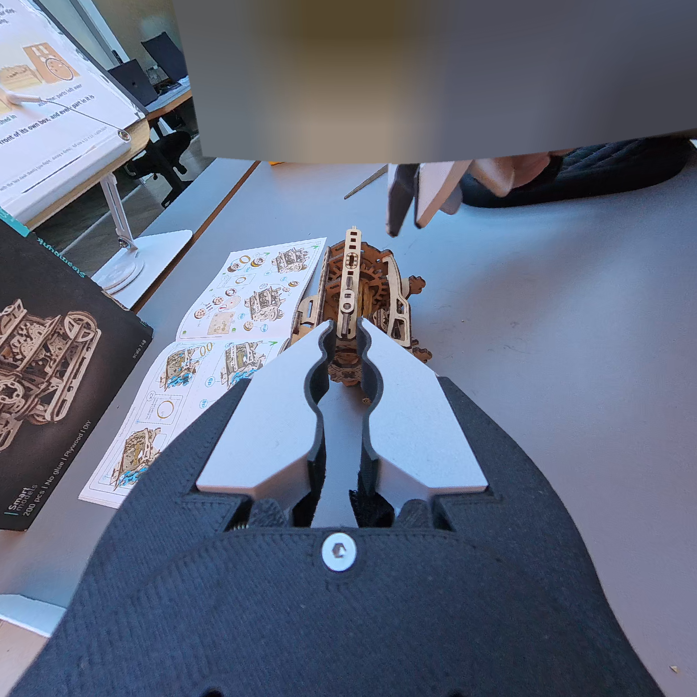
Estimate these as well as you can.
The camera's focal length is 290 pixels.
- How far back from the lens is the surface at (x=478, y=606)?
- approx. 1.7 in
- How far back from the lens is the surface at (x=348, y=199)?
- approx. 15.4 in
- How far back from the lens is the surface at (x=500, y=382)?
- approx. 7.4 in
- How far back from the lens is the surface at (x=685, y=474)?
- approx. 5.4 in
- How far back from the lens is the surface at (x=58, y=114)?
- approx. 12.6 in
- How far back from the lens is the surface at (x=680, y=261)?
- approx. 7.9 in
